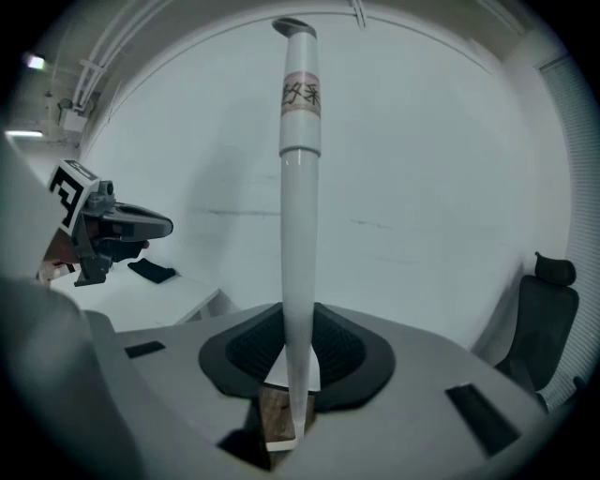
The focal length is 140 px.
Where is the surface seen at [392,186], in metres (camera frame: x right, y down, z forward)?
(0.260, -0.147, 0.348)

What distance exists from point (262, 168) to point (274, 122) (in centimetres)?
15.4

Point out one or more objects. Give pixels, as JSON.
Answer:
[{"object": "handle", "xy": [300, 187]}]

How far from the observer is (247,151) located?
38.9 cm

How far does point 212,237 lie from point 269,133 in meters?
0.40

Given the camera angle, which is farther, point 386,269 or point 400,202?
point 386,269

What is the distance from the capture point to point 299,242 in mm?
81

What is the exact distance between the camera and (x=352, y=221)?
1.260 ft

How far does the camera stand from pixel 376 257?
39.1 cm

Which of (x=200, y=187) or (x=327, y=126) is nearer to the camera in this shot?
(x=327, y=126)

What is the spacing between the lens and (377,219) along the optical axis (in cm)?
37.2

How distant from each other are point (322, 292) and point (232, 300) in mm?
354

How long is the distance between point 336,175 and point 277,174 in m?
0.17

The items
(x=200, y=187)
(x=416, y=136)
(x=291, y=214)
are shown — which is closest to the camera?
(x=291, y=214)

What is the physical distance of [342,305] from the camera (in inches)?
17.19

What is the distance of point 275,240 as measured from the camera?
1.408ft

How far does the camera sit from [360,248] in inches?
15.53

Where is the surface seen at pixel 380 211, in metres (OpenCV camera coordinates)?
(0.225, -0.075, 0.366)
